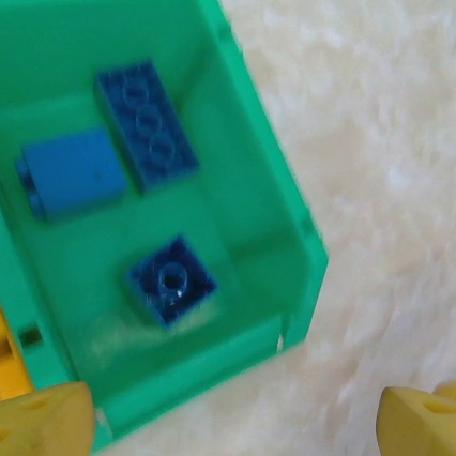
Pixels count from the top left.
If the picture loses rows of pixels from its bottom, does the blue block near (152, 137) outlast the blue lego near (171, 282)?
Yes.

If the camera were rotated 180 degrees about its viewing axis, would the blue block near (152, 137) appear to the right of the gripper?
Yes.

